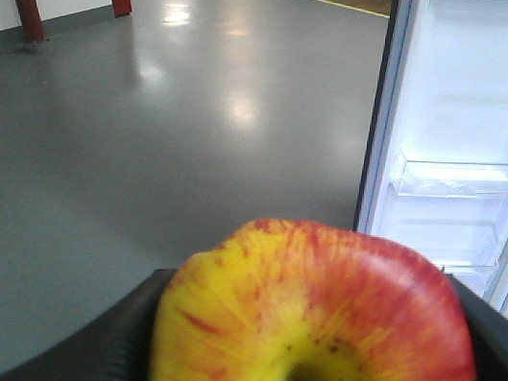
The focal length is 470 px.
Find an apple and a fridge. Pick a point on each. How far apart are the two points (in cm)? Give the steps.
Apple: at (302, 326), depth ≈ 8.6 cm
Fridge: at (490, 168), depth ≈ 96.6 cm
Gap across the image ≈ 38.2 cm
Depth gap = 96.6 - 8.6 = 88.0 cm
Straight-line distance = sqrt(gap across the image^2 + depth gap^2) = sqrt(38.2^2 + 88.0^2) = 95.9 cm
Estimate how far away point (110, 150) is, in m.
2.217
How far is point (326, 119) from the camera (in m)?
2.592
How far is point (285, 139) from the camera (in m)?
2.396
